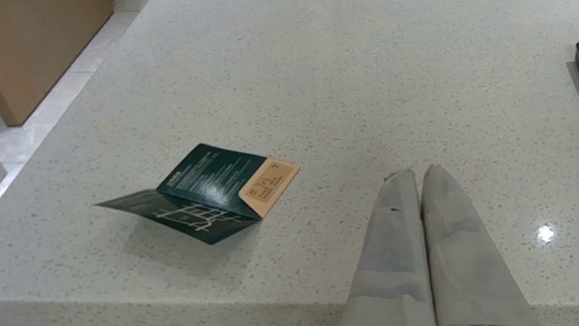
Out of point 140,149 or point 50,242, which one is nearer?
point 50,242

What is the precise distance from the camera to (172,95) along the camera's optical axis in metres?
0.568

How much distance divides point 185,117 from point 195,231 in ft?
0.617

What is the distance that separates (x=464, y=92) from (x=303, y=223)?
0.235 m

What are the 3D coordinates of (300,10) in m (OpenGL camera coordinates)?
(0.018, 0.192, -0.702)

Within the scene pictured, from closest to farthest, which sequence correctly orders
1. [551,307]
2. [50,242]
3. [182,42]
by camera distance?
1. [551,307]
2. [50,242]
3. [182,42]

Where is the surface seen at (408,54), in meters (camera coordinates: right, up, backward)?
(0.135, 0.120, -0.593)

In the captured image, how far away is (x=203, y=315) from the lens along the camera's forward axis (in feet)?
1.211

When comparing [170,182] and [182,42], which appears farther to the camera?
[182,42]

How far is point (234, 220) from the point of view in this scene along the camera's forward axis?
0.403 m

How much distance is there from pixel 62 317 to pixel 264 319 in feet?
0.485

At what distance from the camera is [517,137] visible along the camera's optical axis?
0.459 metres

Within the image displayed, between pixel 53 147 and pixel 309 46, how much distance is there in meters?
0.284

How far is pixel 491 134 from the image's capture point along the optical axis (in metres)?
0.465

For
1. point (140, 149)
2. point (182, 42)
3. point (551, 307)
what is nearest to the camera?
point (551, 307)

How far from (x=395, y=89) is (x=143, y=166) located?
0.824ft

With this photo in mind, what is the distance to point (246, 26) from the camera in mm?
679

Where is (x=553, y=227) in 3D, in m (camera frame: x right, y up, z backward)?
(0.199, -0.047, -0.371)

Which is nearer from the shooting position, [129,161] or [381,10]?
[129,161]

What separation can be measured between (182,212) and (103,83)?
0.821 feet

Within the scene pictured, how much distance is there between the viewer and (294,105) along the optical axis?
0.534 m

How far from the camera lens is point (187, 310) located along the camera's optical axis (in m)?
0.368

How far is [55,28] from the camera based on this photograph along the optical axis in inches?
97.26
